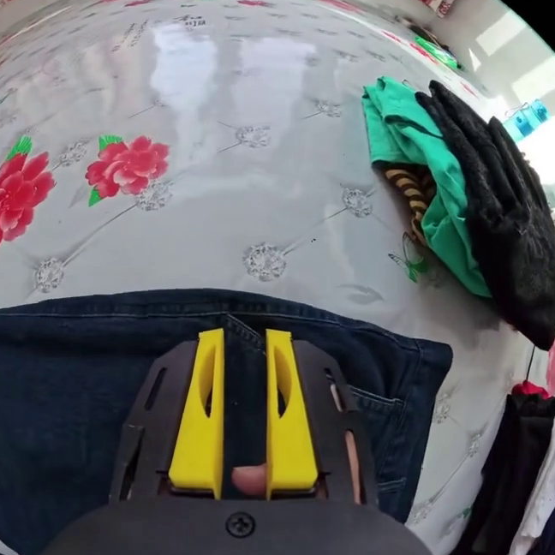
The distance from the camera to the spot at pixel (245, 152) is 0.23 meters.
Relative to the camera, the spot at pixel (182, 170) sits at a depth of 0.21 meters.
Comparing how far the spot at pixel (246, 191) and the spot at pixel (376, 181) are from the camera, the farther is the spot at pixel (376, 181).
The spot at pixel (246, 191) and the spot at pixel (414, 213) are 0.17 meters apart.
The depth of the spot at pixel (161, 158) is 0.21 meters.
The spot at pixel (68, 268) is at a depth of 0.16 meters.
